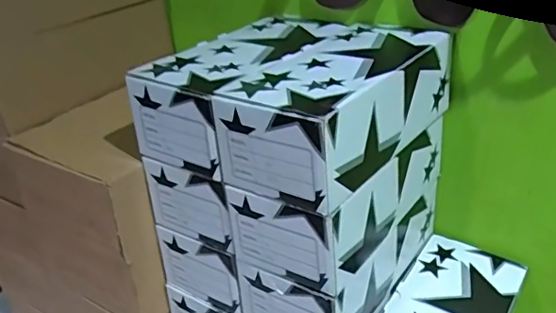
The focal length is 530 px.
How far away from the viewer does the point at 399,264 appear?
0.646 metres

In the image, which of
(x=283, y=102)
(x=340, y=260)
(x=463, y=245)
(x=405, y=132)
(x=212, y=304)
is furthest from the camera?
(x=463, y=245)

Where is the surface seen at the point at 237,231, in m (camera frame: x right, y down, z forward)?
(-0.041, 0.076, 0.543)

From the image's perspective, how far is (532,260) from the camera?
671 mm

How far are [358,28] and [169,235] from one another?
1.091 ft

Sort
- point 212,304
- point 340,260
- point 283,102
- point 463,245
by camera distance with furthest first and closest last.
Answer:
point 463,245 > point 212,304 > point 340,260 > point 283,102

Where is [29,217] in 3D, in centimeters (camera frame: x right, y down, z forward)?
(-33.7, 8.3, 71.8)

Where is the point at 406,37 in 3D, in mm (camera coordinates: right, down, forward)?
(142, -131, 595)

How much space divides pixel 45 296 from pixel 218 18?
0.520m

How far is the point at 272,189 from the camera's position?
48.6 centimetres

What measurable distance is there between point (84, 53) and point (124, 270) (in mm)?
293

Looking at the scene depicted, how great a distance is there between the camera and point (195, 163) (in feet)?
1.774

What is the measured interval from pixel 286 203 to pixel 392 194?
0.455 feet

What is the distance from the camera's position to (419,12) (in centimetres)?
60.8

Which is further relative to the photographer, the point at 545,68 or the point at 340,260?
the point at 545,68

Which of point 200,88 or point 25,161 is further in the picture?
point 25,161

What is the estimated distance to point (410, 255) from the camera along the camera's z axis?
0.675 m

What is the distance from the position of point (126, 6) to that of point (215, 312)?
44.4 cm

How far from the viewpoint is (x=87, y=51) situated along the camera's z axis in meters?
0.710

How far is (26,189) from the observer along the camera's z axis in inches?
27.32

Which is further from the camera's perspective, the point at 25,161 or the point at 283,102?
the point at 25,161

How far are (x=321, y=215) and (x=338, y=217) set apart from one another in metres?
0.022

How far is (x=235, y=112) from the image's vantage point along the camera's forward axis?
0.471m
